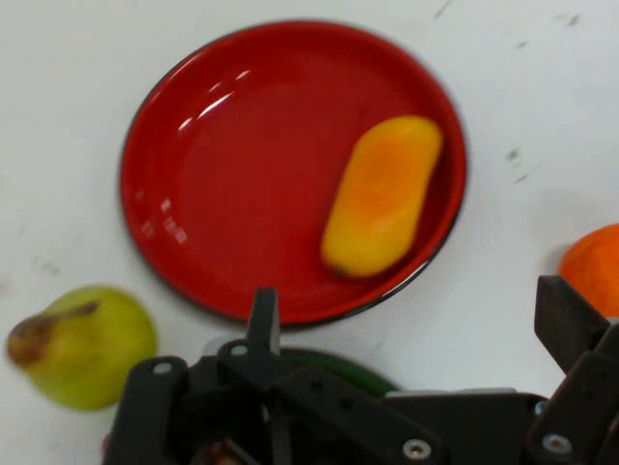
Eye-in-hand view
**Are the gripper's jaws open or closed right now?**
Open

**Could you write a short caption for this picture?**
A robot gripper hovers over a white table with colorful fruit and a red plate.

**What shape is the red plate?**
Round

**Tell me how far into the scene the orange fruit at x=594, y=267 sits, measured from the camera. Reply in plain English.**
That's 34.9 cm.

**is the camera less than 92 cm away from pixel x=252, y=266**
yep

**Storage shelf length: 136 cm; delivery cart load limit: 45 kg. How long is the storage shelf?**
The storage shelf is 136 cm long.

**Okay, the red plate at x=232, y=185 versus the yellow-orange mango at x=382, y=193: which one's closer to the camera? Reply in plain English.**
The yellow-orange mango is nearer the lens.

